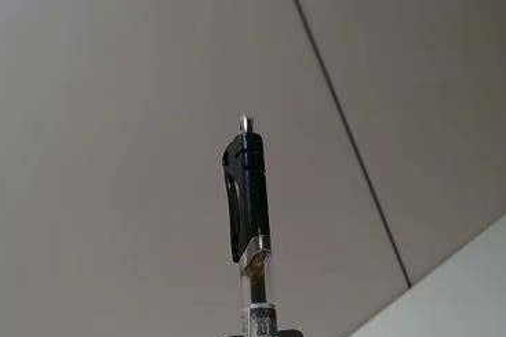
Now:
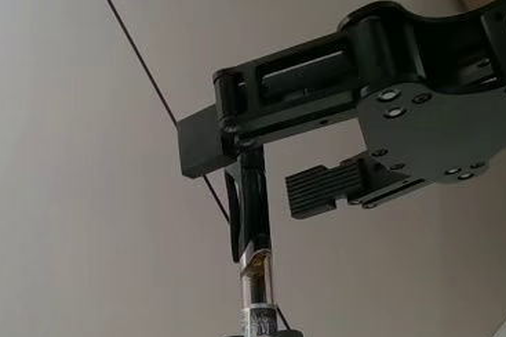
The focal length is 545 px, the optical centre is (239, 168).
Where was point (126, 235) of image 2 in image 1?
[196, 19]
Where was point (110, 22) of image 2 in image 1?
out of view
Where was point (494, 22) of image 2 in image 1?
moved
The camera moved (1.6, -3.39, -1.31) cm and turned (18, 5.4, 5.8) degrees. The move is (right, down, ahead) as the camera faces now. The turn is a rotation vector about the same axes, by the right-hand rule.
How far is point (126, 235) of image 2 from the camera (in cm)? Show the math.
In image 1: (196, 19)
Lens distortion: small
With the camera's turn undone = (196, 19) rotated by (-18, -5.4, -5.8) degrees = (140, 200)
Parallax in y = 200 - 235 = -35 px
Pixels from centre = 200 - 168 = 32 px
Depth = (focal length * move down - pixels from centre * move ahead) / parallax = (545 * (-3.39) - 32 * (-1.31)) / (-35) = (-1847.55 - (-41.92)) / (-35) = -1805.63 / (-35) = 51.6 cm
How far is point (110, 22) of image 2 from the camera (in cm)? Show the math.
In image 1: out of view, so can't triangulate
Depth by eye: about 57.4 cm
